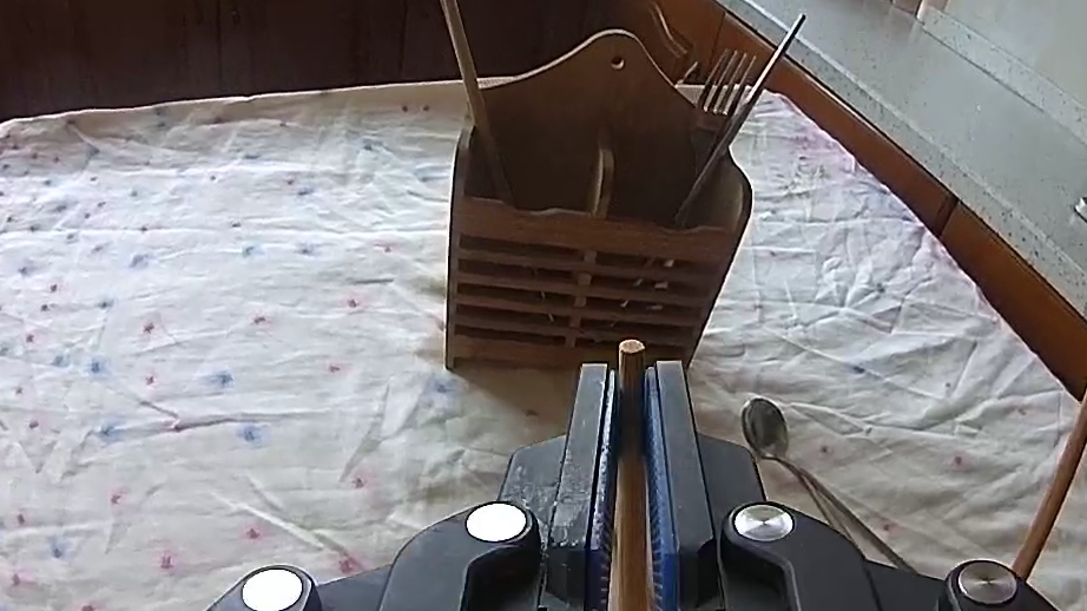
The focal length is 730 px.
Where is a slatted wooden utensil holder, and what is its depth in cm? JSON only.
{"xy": [549, 280], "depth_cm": 37.5}
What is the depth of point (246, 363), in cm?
36.5
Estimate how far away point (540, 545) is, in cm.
8.0
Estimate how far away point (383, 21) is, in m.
1.284
